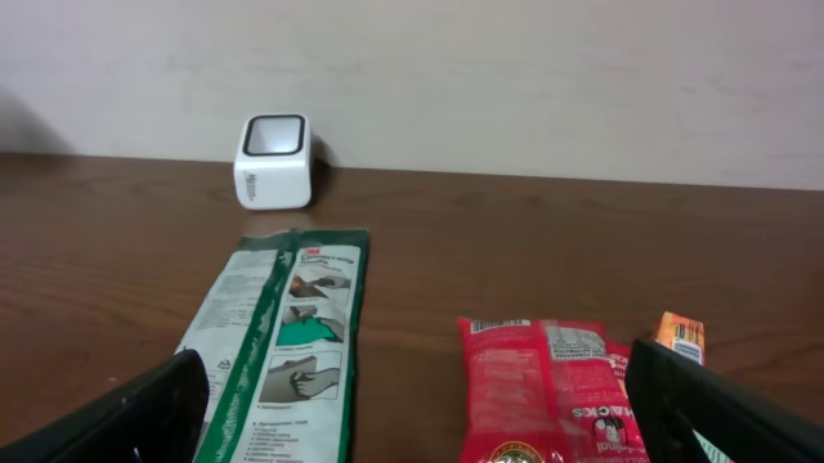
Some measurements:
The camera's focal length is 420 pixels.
If you read the image row by row starting at the bottom edge, which of the green packet near (271, 335) or the white scanner comes up first? Format: JSON
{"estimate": "the green packet"}

Reading the picture as a north-up map, is the green packet near (271, 335) further north than the white scanner? Format: JSON
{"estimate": "no"}

To push the white scanner off the nearer of the photo's left and right edges, which side of it do I poke, left or right? Format: JSON
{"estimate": "right"}

